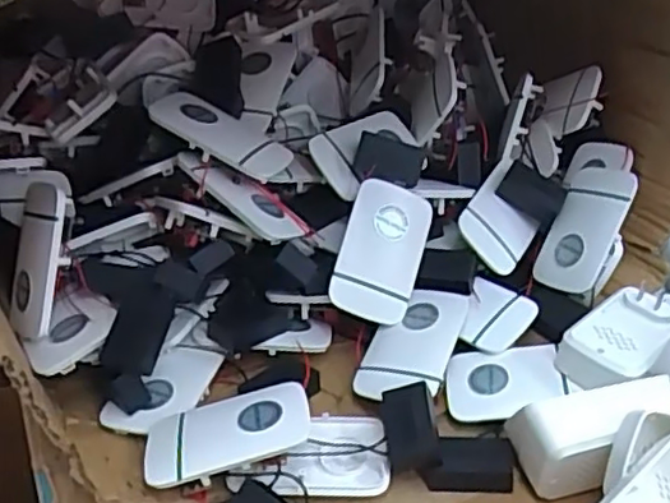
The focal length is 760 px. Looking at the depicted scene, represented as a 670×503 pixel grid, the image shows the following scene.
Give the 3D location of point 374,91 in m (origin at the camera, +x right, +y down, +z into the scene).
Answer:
(0.033, -0.133, 0.635)

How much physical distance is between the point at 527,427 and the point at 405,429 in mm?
73

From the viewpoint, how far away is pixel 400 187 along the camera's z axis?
546 millimetres

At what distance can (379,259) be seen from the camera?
0.530 meters

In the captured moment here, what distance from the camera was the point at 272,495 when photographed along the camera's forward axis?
435 millimetres

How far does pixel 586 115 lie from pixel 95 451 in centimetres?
43.5

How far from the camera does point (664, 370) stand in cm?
44.3

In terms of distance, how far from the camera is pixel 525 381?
1.627 ft

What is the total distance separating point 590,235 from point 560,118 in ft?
0.398

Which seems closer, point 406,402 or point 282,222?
point 406,402

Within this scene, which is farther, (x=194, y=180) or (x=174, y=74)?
(x=174, y=74)

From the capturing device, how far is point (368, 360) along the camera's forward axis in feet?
1.690

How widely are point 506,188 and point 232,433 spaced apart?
27.9cm

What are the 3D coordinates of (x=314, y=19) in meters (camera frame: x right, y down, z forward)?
(-0.017, -0.201, 0.664)

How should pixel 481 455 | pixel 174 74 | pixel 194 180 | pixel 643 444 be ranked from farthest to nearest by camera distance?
1. pixel 174 74
2. pixel 194 180
3. pixel 481 455
4. pixel 643 444

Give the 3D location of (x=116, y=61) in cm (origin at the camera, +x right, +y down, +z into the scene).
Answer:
(-17.0, -14.8, 60.9)

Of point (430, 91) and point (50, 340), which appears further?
point (430, 91)

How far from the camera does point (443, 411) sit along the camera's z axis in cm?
50.0

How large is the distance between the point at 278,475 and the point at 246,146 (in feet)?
0.714

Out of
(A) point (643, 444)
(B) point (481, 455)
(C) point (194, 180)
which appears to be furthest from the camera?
(C) point (194, 180)

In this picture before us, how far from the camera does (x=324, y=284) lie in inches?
20.84

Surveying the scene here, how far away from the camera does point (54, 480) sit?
0.485m

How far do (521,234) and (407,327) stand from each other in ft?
0.416
